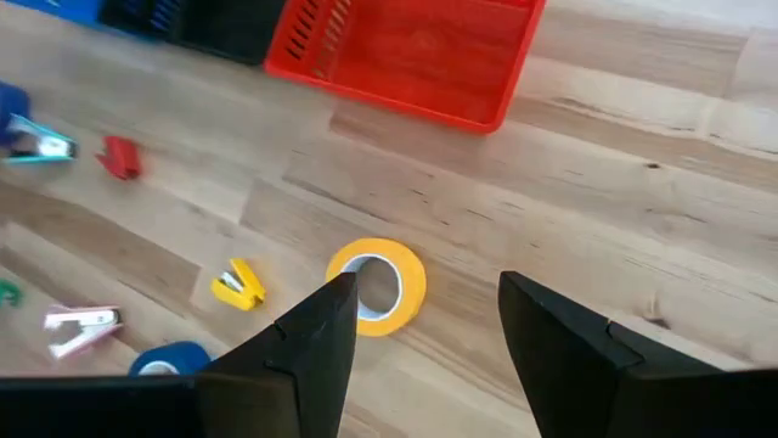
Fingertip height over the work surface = 6 inches
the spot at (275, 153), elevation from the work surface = 0 inches
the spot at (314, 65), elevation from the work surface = 1 inch
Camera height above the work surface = 10 inches
